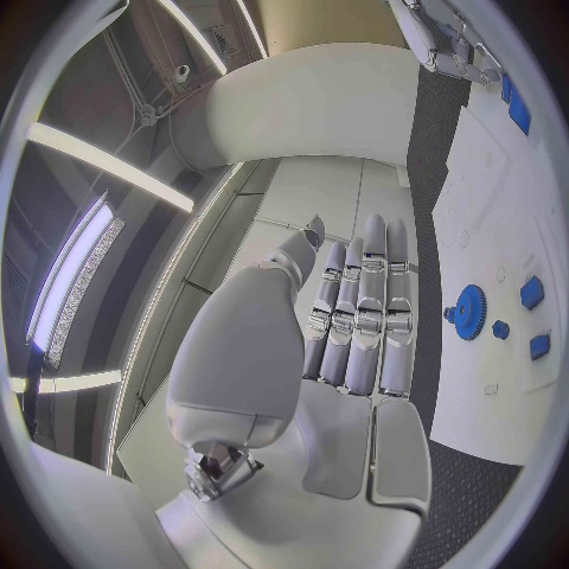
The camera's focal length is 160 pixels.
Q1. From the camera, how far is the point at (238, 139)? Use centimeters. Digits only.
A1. 118.4

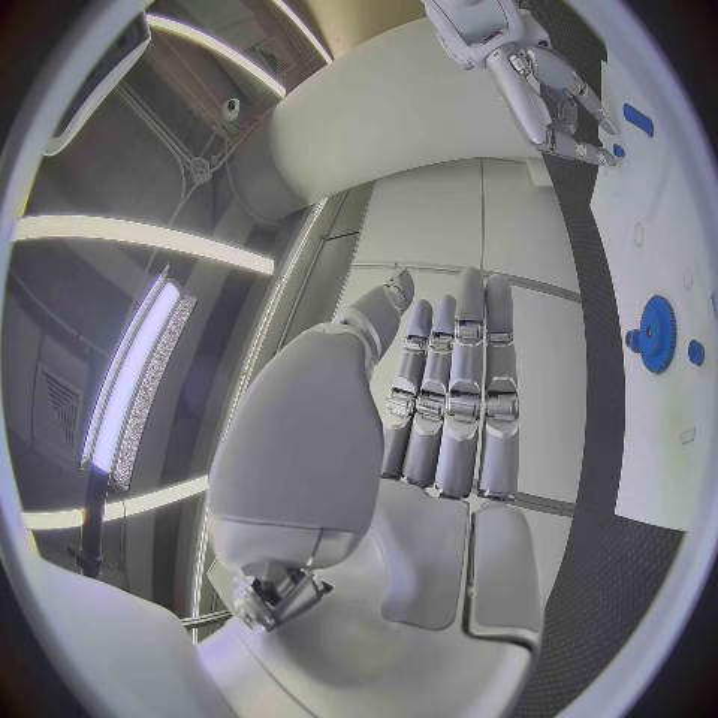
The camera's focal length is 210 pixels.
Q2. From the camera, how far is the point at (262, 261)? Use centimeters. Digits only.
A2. 120.8

